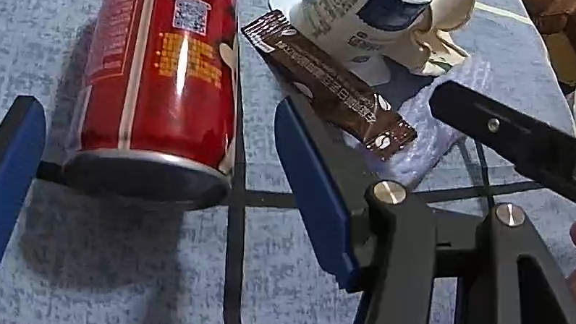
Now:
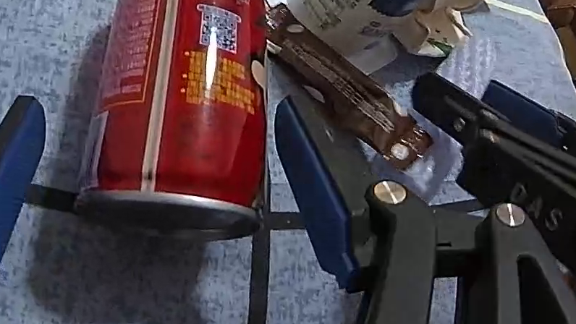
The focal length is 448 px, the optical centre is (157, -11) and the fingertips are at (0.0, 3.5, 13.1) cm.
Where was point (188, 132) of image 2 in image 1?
[160, 100]
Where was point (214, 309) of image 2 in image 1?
[191, 278]
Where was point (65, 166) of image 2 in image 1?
[55, 141]
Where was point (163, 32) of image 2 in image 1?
[141, 17]
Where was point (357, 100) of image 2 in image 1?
[343, 95]
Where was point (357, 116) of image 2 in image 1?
[343, 110]
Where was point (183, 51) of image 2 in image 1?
[157, 33]
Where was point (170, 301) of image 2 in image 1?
[150, 269]
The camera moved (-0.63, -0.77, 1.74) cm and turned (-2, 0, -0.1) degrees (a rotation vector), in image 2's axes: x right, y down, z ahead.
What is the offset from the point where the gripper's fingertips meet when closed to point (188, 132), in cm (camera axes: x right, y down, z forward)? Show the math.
Match in image 1: (160, 100)
Lens distortion: small
Without the rotation = (160, 100) rotated by (2, 0, 0.1) degrees = (160, 84)
Parallax in y = 84 - 132 = -48 px
Pixels from centre = 84 - (-11) = 95 px
Depth = (focal length · move down - pixels from centre · move ahead) / parallax = (448 · (-0.77) - 95 · 1.74) / (-48) = (-344.96 - 165.3) / (-48) = -510.26 / (-48) = 10.6 cm
Right of the camera = (x - centre x) · depth / focal length = (188 - 157) · 10.6 / 448 = 0.7 cm
Down from the camera = (y - centre y) · depth / focal length = (132 - (-11)) · 10.6 / 448 = 3.4 cm
Offset = (right, down, depth) - fingertips = (0.7, 3.4, 10.6) - (0.0, 3.5, 13.1) = (0.7, -0.1, -2.5) cm
If I closed now, would that point be between the fingertips? yes
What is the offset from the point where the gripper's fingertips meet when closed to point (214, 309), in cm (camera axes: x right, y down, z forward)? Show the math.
Match in image 1: (191, 278)
Lens distortion: too large to triangulate
Estimated depth ≈ 11.2 cm
Right of the camera ≈ 1.8 cm
Down from the camera ≈ 10.0 cm
Offset = (right, down, depth) - fingertips = (1.8, 10.0, 11.2) - (0.0, 3.5, 13.1) = (1.8, 6.5, -1.9) cm
If I closed now, would that point be between the fingertips? no
